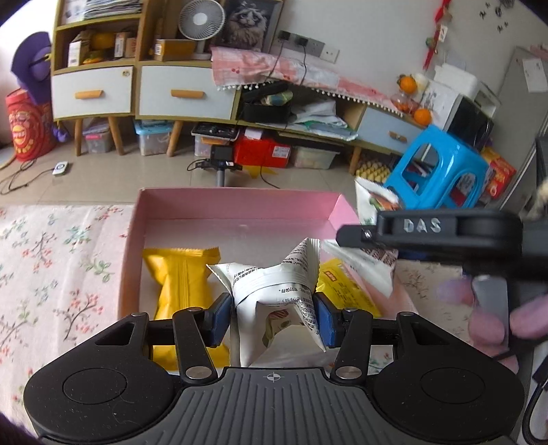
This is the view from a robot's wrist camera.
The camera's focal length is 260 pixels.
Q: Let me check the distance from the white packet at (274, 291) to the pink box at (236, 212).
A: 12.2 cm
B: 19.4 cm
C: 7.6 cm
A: B: 19.4 cm
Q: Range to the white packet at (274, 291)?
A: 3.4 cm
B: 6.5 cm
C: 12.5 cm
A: C: 12.5 cm
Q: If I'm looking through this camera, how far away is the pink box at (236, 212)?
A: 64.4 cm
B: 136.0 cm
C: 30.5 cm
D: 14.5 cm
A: C: 30.5 cm
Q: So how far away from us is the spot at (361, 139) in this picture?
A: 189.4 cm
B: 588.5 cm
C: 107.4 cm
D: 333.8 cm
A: C: 107.4 cm
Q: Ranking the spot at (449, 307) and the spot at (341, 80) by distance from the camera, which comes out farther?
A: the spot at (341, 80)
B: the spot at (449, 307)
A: A: the spot at (341, 80)
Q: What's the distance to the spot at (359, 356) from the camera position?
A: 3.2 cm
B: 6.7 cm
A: B: 6.7 cm
